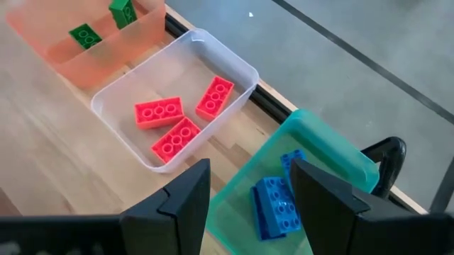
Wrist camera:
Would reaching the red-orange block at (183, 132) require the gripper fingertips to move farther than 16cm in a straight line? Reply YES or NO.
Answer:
YES
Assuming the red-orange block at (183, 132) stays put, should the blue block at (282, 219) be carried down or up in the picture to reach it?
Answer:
up
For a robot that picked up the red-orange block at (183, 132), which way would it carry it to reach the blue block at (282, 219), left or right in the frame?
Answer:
right
